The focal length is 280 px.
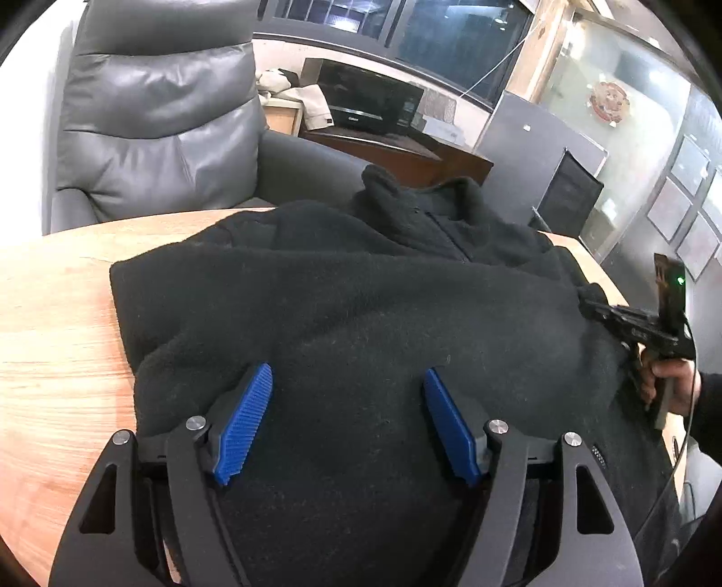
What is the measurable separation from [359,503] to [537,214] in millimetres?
1400

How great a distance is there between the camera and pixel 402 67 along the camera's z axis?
1.148 metres

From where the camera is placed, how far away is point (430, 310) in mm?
160

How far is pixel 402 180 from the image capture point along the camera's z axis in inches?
47.21

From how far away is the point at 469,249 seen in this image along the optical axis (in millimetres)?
263

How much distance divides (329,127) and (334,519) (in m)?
1.190

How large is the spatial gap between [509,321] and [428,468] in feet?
0.407

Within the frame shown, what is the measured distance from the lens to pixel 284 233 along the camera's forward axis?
0.627ft

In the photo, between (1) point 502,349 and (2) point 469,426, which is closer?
(2) point 469,426

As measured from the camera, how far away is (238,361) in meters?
0.115

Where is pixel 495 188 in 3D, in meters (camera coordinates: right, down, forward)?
(1.006, -0.750, 1.618)

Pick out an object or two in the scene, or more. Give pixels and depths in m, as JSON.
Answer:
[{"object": "black fleece jacket", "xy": [361, 307], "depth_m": 0.150}]

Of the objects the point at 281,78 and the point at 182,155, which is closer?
the point at 182,155

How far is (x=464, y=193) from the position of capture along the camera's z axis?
309mm

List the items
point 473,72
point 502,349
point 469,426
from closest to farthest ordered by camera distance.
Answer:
point 469,426 < point 502,349 < point 473,72

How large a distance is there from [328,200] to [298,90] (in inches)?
22.82

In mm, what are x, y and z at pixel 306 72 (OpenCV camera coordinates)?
(-189, -994, 921)

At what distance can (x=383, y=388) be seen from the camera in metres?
0.121
